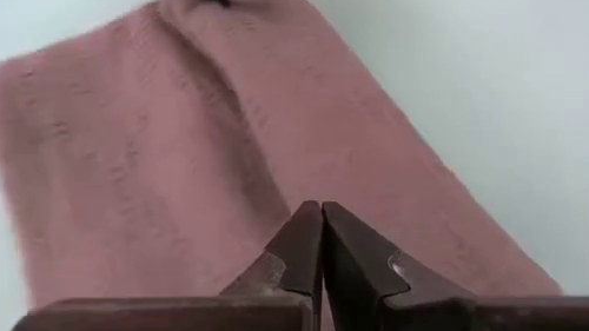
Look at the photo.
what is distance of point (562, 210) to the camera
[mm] 171 millimeters
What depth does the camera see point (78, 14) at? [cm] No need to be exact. 26 centimeters
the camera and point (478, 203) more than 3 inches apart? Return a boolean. true
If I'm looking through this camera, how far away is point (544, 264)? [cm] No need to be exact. 16 centimeters
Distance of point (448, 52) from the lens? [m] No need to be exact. 0.21 meters
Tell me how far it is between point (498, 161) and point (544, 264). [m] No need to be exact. 0.05 meters
